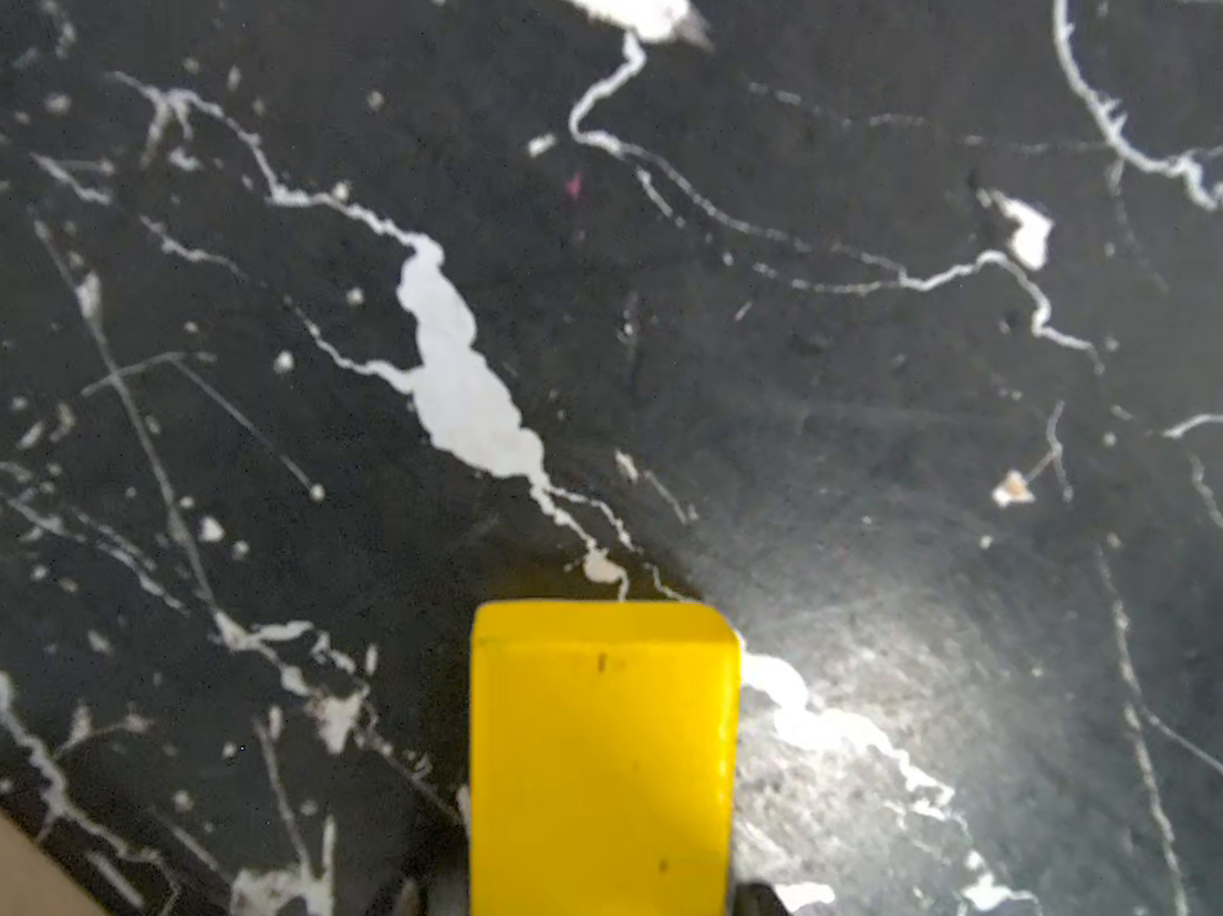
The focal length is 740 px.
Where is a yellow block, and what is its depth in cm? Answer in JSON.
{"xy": [602, 685], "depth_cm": 7.8}
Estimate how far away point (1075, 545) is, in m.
0.099
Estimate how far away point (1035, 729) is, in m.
0.102
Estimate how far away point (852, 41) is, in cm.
8.7
